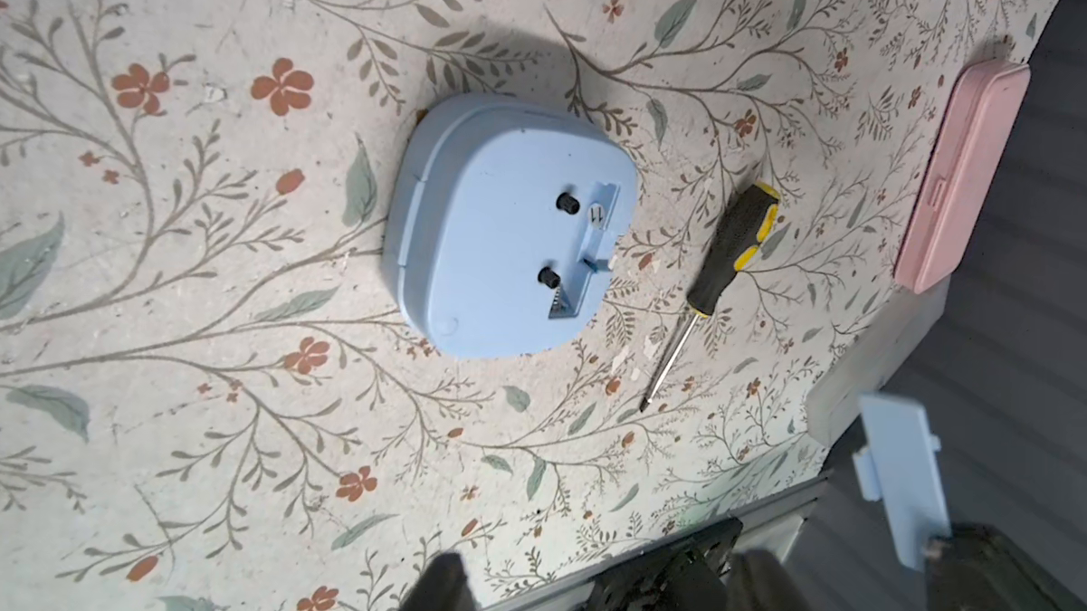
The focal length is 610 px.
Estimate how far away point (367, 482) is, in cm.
27.0
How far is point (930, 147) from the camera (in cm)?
52.5
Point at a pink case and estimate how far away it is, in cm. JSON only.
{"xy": [990, 85], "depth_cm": 48.6}
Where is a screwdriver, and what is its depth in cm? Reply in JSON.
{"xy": [749, 217], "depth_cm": 35.1}
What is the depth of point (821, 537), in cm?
74.0
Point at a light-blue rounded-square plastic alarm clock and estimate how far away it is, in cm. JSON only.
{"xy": [514, 202], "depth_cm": 21.1}
